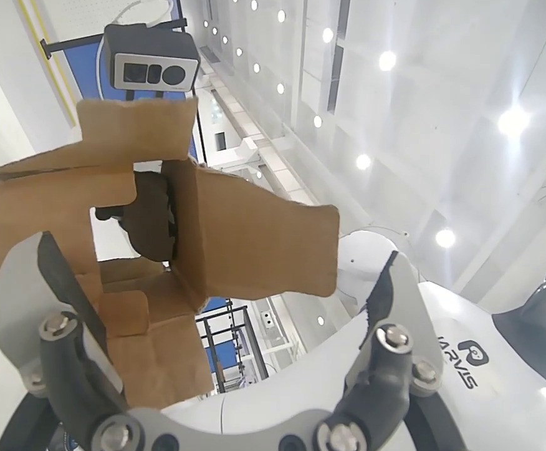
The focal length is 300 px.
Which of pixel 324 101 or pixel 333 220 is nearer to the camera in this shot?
pixel 333 220

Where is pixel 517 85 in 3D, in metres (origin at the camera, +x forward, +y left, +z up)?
(3.436, -2.629, 1.510)

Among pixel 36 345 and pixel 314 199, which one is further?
pixel 314 199

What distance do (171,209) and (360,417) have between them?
0.14m

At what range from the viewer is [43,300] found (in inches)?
2.88

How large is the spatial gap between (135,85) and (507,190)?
15.159ft

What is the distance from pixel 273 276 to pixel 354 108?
18.657 ft

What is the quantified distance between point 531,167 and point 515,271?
1283 mm

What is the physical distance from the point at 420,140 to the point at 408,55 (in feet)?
3.71

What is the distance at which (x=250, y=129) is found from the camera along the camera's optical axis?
23.634ft

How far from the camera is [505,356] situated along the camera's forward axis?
374mm

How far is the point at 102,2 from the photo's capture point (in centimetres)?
211.0

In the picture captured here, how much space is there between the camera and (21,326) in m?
0.07

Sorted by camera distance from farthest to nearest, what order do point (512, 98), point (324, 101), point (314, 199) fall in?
point (314, 199)
point (324, 101)
point (512, 98)

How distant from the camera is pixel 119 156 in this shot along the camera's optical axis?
0.11m

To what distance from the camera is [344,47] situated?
504.6 centimetres

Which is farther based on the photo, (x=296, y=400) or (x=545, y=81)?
(x=545, y=81)

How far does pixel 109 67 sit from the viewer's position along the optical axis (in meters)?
0.20

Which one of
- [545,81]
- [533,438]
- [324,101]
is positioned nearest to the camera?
[533,438]

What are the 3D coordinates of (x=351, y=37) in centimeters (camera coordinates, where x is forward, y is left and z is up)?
(489.7, -122.4, 295.2)

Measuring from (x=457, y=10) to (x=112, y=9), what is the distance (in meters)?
3.74

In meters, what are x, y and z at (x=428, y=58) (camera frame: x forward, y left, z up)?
(4.066, -1.985, 2.127)

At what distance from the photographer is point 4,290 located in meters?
0.07
